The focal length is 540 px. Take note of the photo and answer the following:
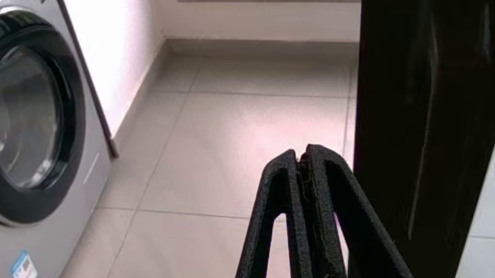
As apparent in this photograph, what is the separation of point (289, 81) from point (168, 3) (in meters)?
0.649

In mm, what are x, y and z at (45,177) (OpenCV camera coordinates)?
(-539, 103, 1431)

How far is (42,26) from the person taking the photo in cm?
140.9

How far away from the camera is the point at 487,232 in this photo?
150.2 centimetres

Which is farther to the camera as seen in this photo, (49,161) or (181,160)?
(181,160)

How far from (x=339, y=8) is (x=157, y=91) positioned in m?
0.834

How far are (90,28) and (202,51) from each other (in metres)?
0.747

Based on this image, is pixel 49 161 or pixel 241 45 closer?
pixel 49 161

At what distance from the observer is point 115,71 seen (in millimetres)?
2026

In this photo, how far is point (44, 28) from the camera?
4.648 feet

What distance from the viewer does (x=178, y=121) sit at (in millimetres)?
2131

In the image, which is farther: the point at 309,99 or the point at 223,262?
the point at 309,99

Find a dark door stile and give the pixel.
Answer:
[449, 47]

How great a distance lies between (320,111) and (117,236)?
883 millimetres

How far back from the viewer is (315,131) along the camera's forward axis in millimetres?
1972

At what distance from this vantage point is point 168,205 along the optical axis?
5.794 ft

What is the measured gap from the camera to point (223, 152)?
1941 millimetres

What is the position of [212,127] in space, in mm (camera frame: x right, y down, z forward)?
(-133, -43, 2075)
